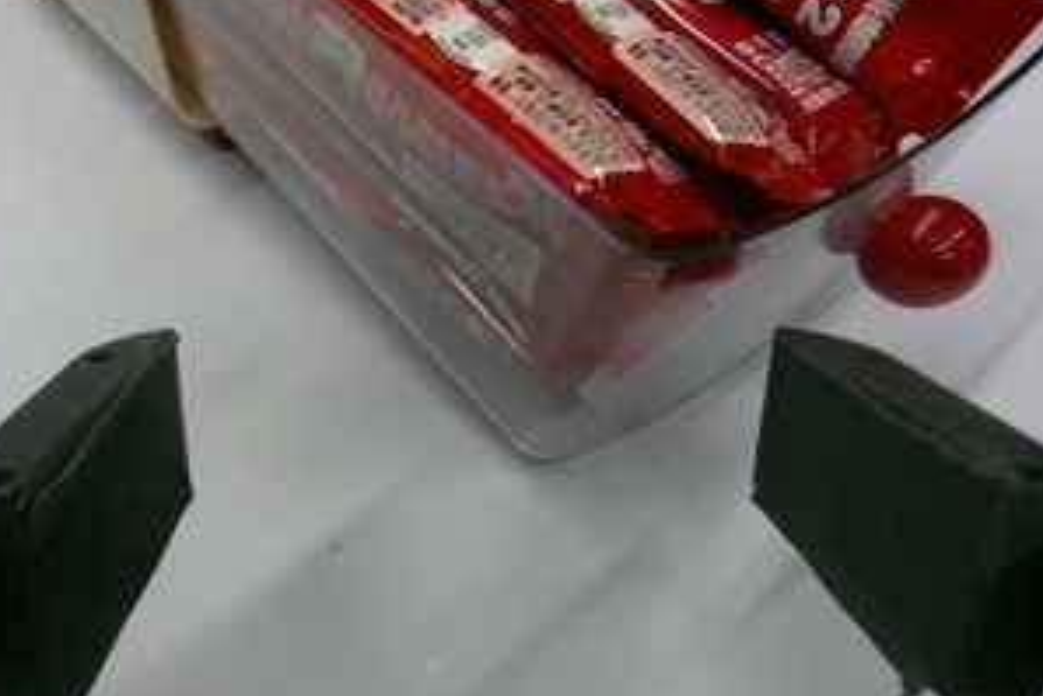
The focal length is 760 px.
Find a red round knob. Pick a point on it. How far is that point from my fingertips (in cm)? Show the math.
Where the fingertips would meet: pixel (478, 365), depth ~ 11.4 cm
Red round knob: pixel (925, 253), depth ~ 11.3 cm
Ahead = object depth - fingertip depth = 11.3 - 11.4 = -0.1 cm
Right of the fingertips ~ 6.7 cm
Down from the fingertips ~ -1.7 cm
Distance = sqrt(ahead**2 + right**2 + down**2) = sqrt((-0.1)**2 + 6.7**2 + (-1.7)**2) = 6.9 cm
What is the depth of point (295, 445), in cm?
13.7
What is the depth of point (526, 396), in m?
0.118
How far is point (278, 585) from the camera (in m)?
0.120
